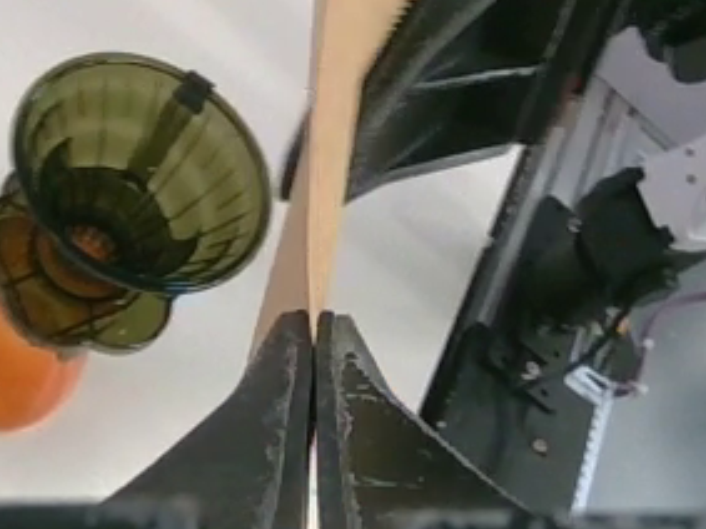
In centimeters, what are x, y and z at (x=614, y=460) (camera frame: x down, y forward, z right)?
(14.6, 74.4, 19.6)

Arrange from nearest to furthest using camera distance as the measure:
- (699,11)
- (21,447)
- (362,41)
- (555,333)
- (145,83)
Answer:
(362,41), (699,11), (145,83), (21,447), (555,333)

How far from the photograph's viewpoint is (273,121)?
71.1 cm

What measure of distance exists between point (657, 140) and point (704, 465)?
345 millimetres

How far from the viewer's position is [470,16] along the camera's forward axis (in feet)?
0.710

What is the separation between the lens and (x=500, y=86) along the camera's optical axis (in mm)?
251

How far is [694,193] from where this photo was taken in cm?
64.1

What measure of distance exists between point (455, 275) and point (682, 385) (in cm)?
23.9

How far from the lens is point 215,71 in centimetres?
70.1

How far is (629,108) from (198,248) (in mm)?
699

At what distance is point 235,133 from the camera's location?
0.406 metres

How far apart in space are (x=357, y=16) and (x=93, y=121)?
219 millimetres

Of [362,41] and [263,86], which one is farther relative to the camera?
[263,86]

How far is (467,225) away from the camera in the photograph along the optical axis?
77.7 centimetres

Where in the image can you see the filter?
(328,145)

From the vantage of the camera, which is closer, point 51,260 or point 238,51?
point 51,260

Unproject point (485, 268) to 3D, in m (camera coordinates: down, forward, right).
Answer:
(0.002, 0.764, 0.102)

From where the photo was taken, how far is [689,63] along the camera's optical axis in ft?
1.187
